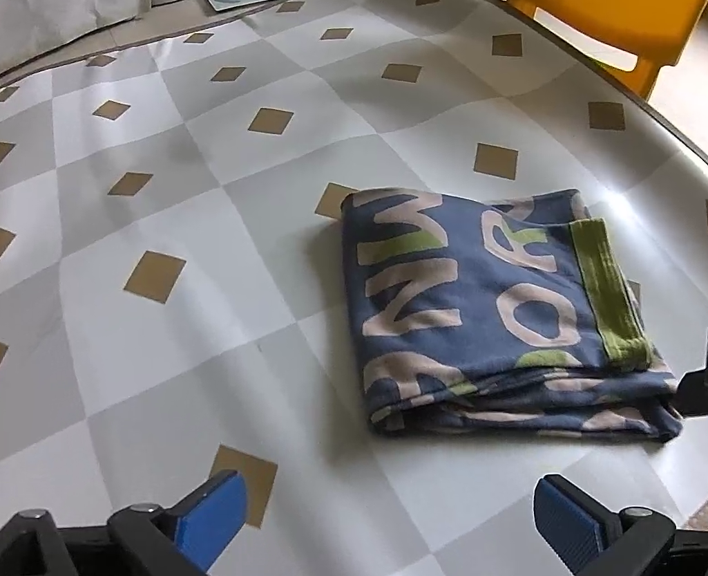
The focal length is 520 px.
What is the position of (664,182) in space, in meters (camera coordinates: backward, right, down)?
(-0.470, 0.326, -0.124)

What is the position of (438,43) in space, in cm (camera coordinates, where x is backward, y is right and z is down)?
(-65.9, 11.2, -34.7)

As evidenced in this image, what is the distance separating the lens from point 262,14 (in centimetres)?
83.1

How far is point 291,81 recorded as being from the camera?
62.7cm

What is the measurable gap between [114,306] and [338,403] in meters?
0.199

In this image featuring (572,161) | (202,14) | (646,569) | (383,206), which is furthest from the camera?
(202,14)

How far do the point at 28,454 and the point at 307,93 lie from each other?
1.606ft

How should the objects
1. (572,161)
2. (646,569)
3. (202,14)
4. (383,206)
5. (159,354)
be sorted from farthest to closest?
(202,14) → (572,161) → (383,206) → (159,354) → (646,569)

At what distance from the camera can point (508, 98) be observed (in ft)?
1.875

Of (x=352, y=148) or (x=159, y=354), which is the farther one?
(x=352, y=148)

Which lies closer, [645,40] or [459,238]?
[459,238]

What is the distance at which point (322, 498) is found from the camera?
0.297 metres

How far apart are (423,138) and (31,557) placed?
1.697ft

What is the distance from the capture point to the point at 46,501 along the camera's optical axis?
288mm

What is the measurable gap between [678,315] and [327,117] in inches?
16.43

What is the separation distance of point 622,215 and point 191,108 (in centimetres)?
53.4

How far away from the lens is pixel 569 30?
690 millimetres

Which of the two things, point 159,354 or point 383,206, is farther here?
point 383,206

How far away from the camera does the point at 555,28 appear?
68.1 centimetres

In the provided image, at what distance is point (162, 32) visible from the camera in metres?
1.296

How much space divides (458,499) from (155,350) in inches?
9.39

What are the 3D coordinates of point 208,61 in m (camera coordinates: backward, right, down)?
(-0.726, -0.227, -0.357)

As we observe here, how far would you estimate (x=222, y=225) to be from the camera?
17.07 inches
